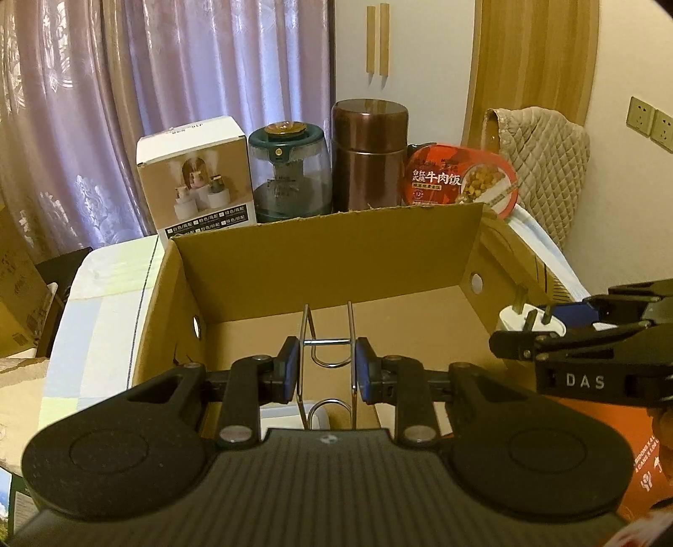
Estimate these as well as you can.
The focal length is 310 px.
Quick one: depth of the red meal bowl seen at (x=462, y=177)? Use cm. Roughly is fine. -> Maybe 46 centimeters.
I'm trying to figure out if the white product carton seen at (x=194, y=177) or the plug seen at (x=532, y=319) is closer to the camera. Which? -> Pretty sure it's the plug.
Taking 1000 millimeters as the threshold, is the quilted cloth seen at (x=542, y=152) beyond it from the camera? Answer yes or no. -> no
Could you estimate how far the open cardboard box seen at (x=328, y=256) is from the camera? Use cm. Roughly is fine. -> It's 32 centimeters away.
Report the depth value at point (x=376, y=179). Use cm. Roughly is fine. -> It's about 43 centimeters away.
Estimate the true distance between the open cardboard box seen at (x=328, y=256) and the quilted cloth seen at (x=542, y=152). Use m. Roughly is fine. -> Roughly 0.58 meters in a straight line.
